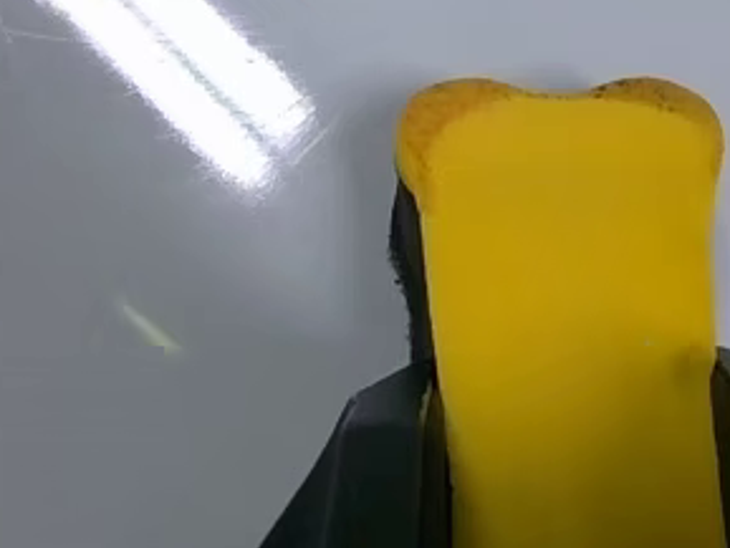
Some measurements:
1. From this vantage point, how far off is the surface at x=26, y=125?
Roughly 11.6 cm.
2. From this vantage point, how far off is the surface at x=635, y=188?
Roughly 9.8 cm.
3. From this vantage point, how far off is the surface at x=296, y=102?
Roughly 11.7 cm.
4. From this vantage point, how far off is the surface at x=433, y=506?
Roughly 7.8 cm.
5. From this vantage point, how far off is the surface at x=663, y=541?
Roughly 8.7 cm.
6. From this vantage point, how far off is the surface at x=433, y=448?
Roughly 8.4 cm.
